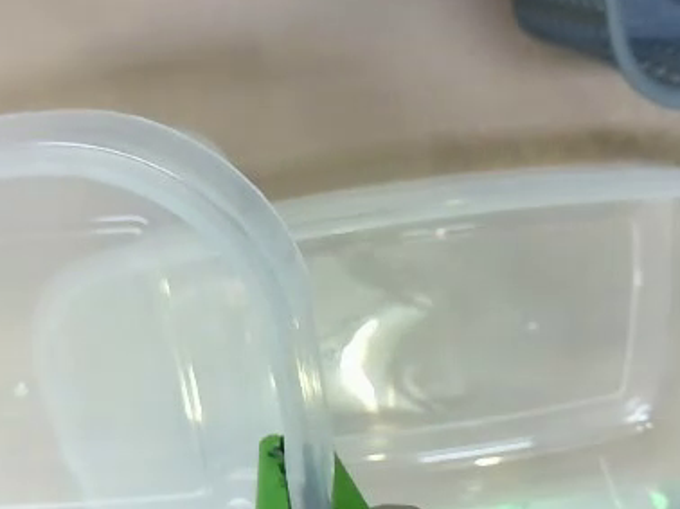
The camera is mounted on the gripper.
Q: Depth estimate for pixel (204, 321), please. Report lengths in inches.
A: 12.0 inches
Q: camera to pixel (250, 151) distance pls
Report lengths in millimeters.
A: 303 millimeters
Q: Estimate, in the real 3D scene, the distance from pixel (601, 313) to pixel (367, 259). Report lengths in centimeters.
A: 13.5 centimeters
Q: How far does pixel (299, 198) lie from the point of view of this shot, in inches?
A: 12.0 inches
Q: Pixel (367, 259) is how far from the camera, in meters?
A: 0.325 meters
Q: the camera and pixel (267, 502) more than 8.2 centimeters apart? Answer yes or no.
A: Yes
